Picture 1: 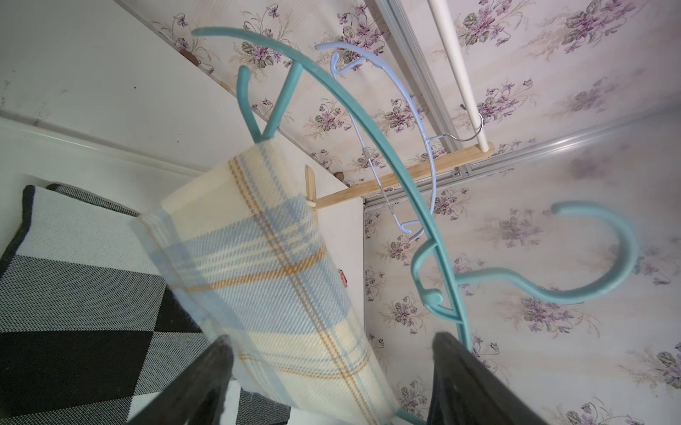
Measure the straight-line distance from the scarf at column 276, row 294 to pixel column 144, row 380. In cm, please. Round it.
31 cm.
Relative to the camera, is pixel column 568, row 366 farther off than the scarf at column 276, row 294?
Yes.
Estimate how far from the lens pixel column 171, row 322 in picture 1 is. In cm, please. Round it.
36 cm.
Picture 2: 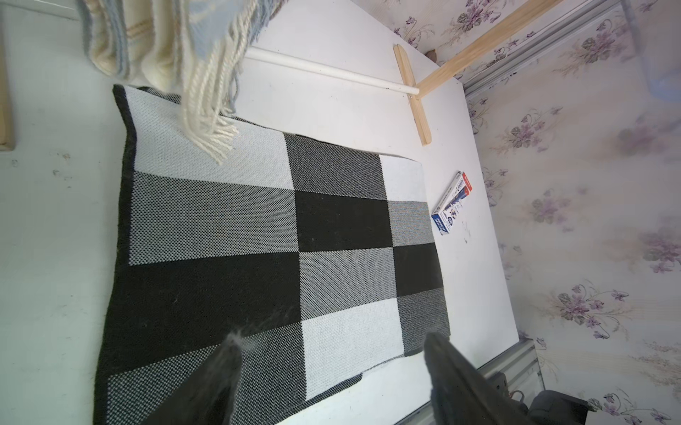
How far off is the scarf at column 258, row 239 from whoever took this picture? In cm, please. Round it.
26 cm.
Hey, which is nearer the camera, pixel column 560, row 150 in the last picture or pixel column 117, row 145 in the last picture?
Pixel column 117, row 145 in the last picture.
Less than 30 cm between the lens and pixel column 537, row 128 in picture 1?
No.
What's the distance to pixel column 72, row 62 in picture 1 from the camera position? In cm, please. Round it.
34 cm.
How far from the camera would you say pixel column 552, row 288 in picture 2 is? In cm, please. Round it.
63 cm.
